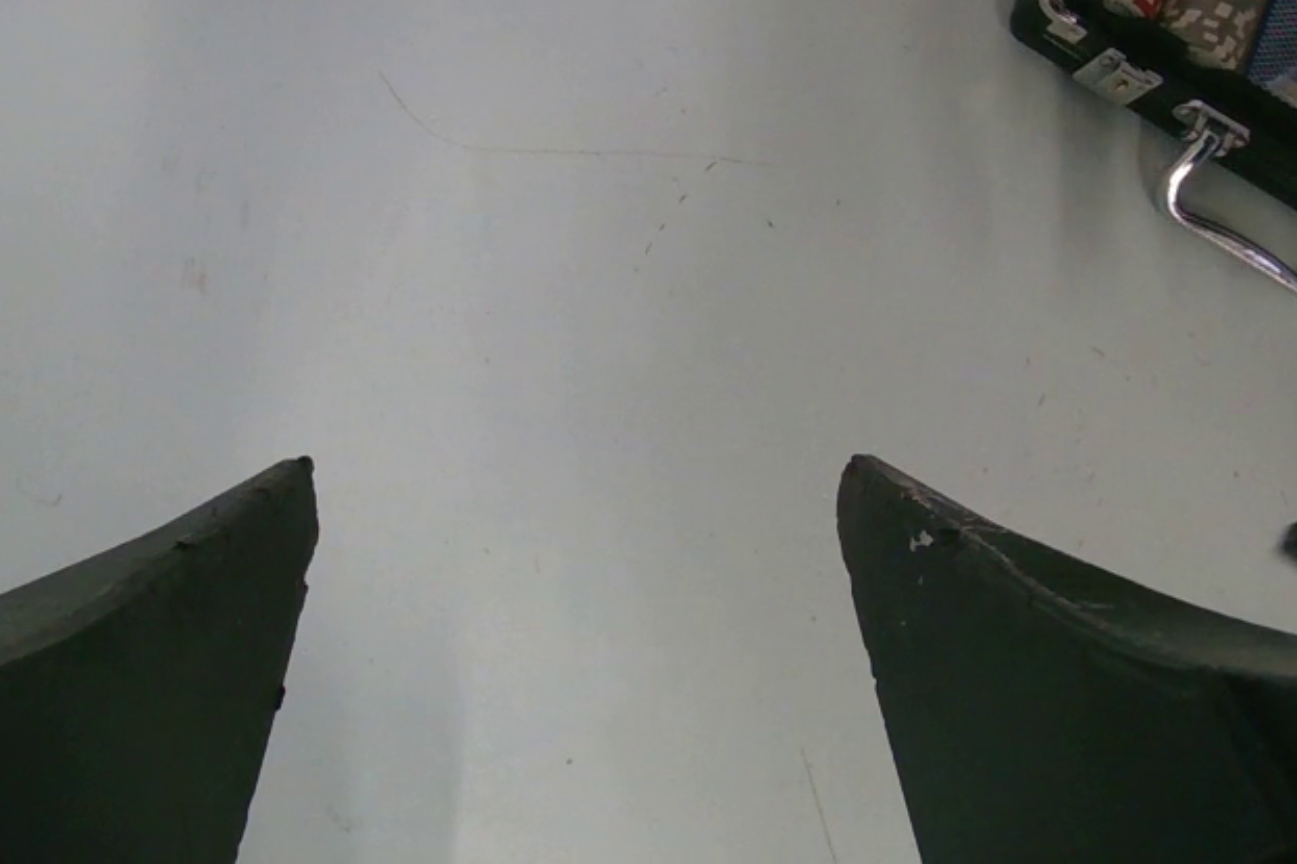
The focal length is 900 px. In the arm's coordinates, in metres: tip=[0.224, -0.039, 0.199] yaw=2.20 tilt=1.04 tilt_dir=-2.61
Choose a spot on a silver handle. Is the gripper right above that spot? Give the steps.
Silver handle: pixel (1216, 136)
Where the gripper would land: (495, 497)
Offset right in the image ≈ 0.309 m
Offset up in the image ≈ 0.154 m
Image right, in the arm's axes = (cos(yaw), sin(yaw)) = (cos(2.20), sin(2.20)) = (-0.589, 0.808)
Image up, in the arm's axes = (-sin(yaw), cos(yaw)) = (-0.808, -0.589)
Move = offset right × image right + offset up × image up = 0.309 × (-0.589, 0.808) + 0.154 × (-0.808, -0.589) = (-0.306, 0.159) m
Goal = tip + move = (0.224, -0.039) + (-0.306, 0.159) = (-0.082, 0.120) m
Distance to move = √((-0.306)² + 0.159²) = 0.345 m
Lined up (within 0.02 m)? 0.345 ≥ 0.02, so no
